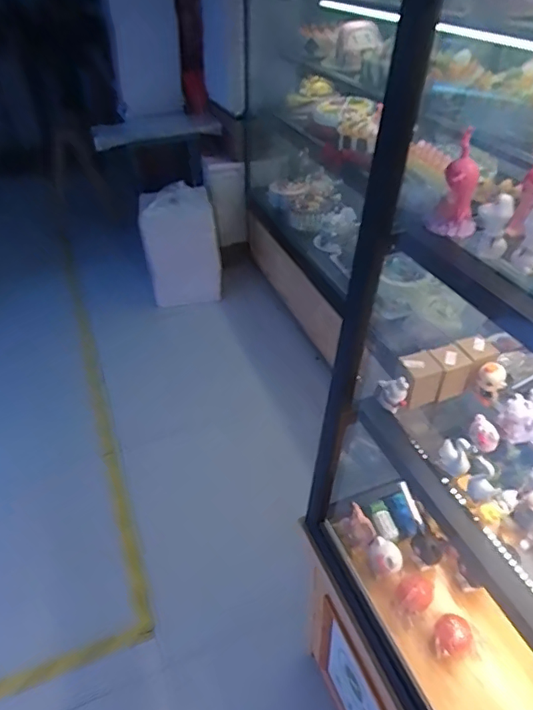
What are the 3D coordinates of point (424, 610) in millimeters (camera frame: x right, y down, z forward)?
(262, 423, 866)

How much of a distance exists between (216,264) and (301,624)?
1915 millimetres

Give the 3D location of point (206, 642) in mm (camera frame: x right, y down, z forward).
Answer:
(-164, 783, 1425)

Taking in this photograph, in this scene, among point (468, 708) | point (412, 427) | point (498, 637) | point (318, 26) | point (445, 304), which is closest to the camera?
point (468, 708)

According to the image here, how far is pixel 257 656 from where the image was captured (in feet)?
4.696

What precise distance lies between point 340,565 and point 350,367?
0.403 meters

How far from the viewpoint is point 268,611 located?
60.09 inches

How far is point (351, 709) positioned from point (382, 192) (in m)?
1.044

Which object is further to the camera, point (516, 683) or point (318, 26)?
point (318, 26)

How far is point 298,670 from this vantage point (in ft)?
4.642

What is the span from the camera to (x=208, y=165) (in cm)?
277.9

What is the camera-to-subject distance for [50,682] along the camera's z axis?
1.305 meters

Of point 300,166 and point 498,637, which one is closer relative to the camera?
point 498,637

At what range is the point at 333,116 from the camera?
2184 mm

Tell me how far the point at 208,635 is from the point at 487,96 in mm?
1597

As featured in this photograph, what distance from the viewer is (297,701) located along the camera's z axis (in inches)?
54.36

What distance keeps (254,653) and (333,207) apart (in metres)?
1.673

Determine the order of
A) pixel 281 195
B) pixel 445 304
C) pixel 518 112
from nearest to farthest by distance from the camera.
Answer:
pixel 518 112, pixel 445 304, pixel 281 195

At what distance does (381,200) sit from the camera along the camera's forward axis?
625 millimetres

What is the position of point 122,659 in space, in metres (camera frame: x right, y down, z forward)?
(-0.377, 0.797, 1.368)

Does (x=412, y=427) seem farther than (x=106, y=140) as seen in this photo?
No

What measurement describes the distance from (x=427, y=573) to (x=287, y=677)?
71.4cm

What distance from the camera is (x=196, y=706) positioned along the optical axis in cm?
136.4
